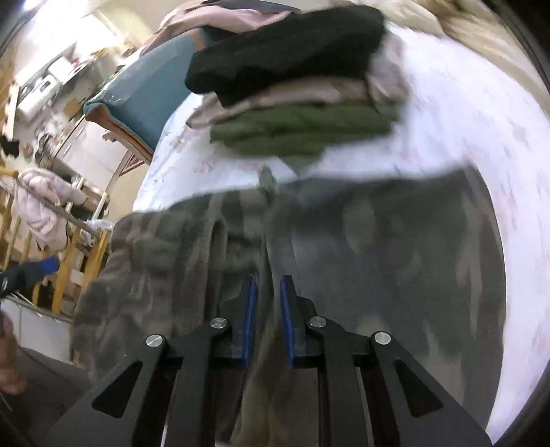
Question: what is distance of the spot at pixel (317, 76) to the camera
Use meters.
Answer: 0.194 m from the camera.

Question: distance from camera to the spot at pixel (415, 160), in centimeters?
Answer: Close to 17.4 cm.

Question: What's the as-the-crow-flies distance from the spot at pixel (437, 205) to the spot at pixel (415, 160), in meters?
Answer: It comes to 0.069 m.

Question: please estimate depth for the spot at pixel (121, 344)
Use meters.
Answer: About 0.154 m.

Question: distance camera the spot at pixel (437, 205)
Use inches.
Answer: It's about 5.2 in away.

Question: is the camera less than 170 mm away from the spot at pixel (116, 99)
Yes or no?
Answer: no

